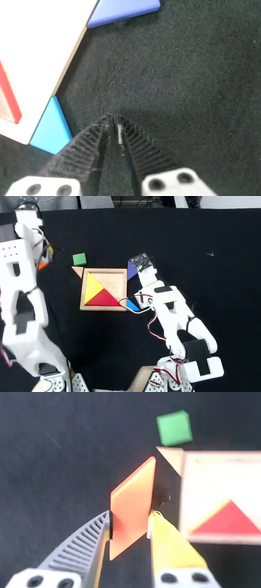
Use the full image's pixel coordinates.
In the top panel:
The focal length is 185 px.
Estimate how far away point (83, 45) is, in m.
0.127
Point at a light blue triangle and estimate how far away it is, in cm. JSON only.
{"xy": [49, 127], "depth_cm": 12.2}
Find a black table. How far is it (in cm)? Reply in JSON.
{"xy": [196, 61], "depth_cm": 13.3}
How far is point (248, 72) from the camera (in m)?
0.136
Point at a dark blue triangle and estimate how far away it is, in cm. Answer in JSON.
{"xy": [122, 10], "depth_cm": 11.6}
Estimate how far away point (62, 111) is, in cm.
12.9
